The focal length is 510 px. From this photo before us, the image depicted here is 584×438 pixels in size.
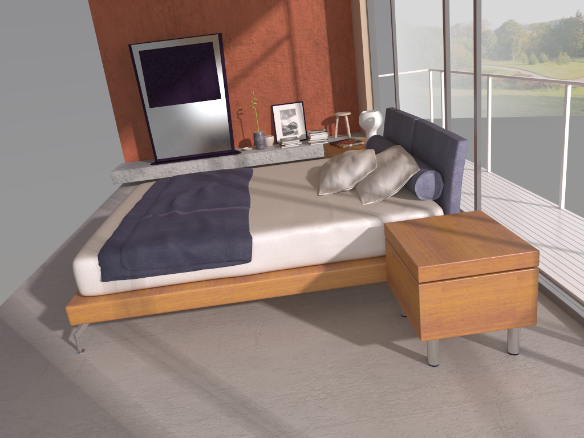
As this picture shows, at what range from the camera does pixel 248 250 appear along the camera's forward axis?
114 inches

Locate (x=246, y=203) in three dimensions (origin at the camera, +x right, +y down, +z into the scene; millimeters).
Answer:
(-316, -109, 3523)

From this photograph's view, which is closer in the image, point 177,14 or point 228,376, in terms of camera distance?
point 228,376

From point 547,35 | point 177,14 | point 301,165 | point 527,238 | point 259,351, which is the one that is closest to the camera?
point 259,351

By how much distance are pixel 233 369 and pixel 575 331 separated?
5.87ft

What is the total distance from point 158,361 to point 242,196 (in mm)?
1346

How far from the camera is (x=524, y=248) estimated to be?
7.63ft

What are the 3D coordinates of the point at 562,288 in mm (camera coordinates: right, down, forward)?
(1573, 404, 2947)

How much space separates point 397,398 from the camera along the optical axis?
7.55ft

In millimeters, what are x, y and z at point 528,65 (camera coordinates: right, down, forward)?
(9686, -6259, 20673)

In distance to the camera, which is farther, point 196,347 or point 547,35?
point 547,35

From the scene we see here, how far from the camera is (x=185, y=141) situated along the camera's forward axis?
22.6 feet

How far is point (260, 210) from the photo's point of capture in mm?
3347

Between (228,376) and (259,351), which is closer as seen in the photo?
(228,376)

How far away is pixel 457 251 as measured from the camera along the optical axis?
2385mm

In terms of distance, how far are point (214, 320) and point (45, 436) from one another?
1.13m

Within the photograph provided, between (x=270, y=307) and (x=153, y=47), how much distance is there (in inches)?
182

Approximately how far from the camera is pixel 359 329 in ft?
9.48

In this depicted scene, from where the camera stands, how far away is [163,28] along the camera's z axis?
6.86 m

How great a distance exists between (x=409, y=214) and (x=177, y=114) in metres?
4.63

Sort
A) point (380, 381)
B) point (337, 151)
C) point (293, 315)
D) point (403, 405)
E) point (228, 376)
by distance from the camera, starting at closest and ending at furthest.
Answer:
1. point (403, 405)
2. point (380, 381)
3. point (228, 376)
4. point (293, 315)
5. point (337, 151)

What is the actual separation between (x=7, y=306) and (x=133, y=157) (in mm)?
3937

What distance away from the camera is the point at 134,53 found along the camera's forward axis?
21.5 ft
